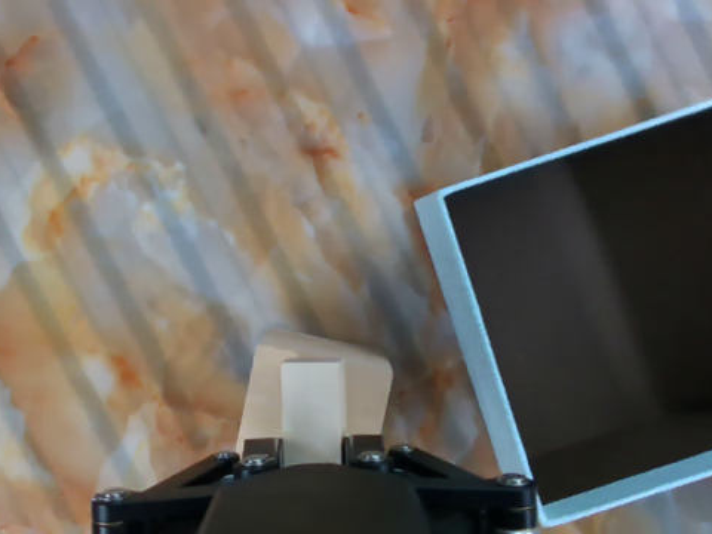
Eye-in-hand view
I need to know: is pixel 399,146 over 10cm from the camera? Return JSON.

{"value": true}

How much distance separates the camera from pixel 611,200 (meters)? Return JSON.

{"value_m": 0.345}

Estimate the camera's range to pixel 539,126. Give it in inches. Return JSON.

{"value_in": 13.6}

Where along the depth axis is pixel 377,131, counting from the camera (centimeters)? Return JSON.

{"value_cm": 34.0}

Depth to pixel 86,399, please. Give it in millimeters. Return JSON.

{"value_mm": 338}

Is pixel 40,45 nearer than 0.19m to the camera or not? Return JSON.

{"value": false}

